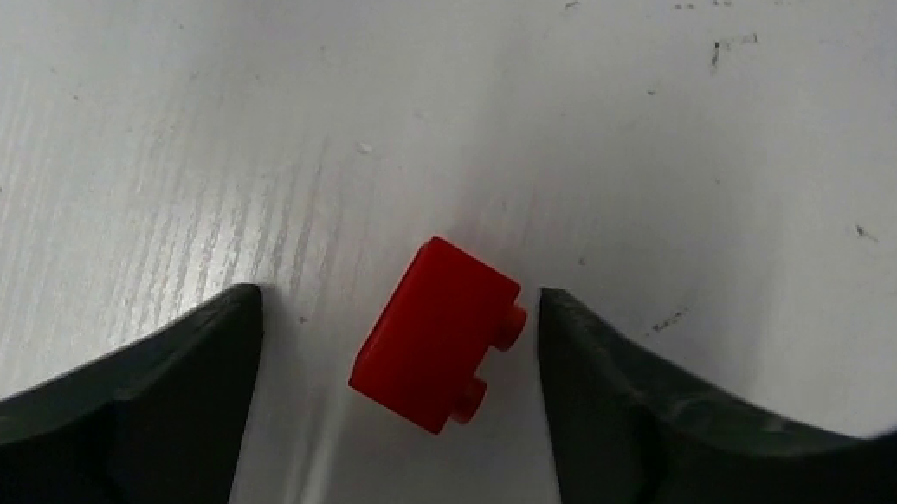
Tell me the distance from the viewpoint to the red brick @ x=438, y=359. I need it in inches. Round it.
Depth: 5 inches.
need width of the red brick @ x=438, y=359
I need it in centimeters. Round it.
Close to 2 centimeters.
